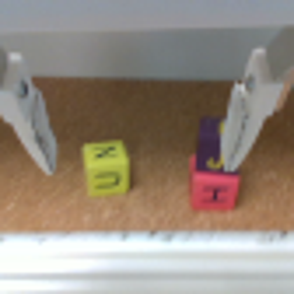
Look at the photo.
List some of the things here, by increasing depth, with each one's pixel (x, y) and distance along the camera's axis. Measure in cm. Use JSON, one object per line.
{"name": "red letter cube", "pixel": [211, 190], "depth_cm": 29.0}
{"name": "yellow letter cube", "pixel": [106, 166], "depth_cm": 29.6}

